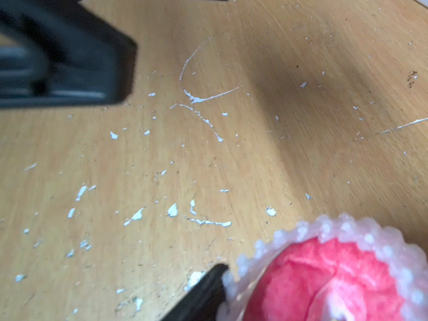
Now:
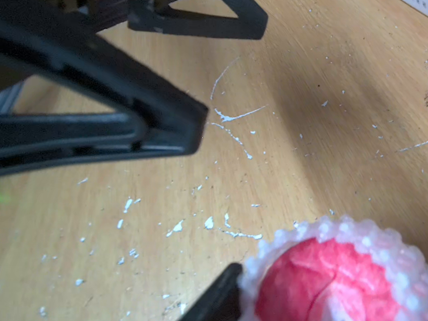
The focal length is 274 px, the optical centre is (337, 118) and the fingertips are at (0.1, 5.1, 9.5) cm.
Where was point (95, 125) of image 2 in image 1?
out of view
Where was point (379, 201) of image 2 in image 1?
[358, 184]
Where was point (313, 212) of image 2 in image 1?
[287, 197]
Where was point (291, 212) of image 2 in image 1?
[264, 197]
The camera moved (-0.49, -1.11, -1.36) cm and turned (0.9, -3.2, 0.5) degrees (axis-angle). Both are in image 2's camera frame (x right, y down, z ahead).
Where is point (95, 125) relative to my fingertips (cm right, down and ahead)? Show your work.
In image 1: out of view, so can't triangulate
Depth ≈ 7.5 cm
Right of the camera = (x - centre x) × depth / focal length = (95 - 337) × 7.5 / 274 = -6.6 cm
Down from the camera = (y - centre y) × depth / focal length = (125 - 118) × 7.5 / 274 = 0.2 cm
From the fingertips = (right, down, depth) - fingertips = (-6.6, 0.2, 7.5) - (0.1, 5.1, 9.5) = (-6.7, -4.9, -2.0) cm
Between the fingers? no
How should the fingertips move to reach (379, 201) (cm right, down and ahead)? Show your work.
In image 1: (358, 184)
Lens distortion: small, but non-square pixels can throw off triangulation
Depth ≈ 19.0 cm
Right of the camera ≈ 2.9 cm
Down from the camera ≈ 5.3 cm
From the fingertips = (right, down, depth) - fingertips = (2.9, 5.3, 19.0) - (0.1, 5.1, 9.5) = (2.8, 0.2, 9.5) cm
Between the fingers? no
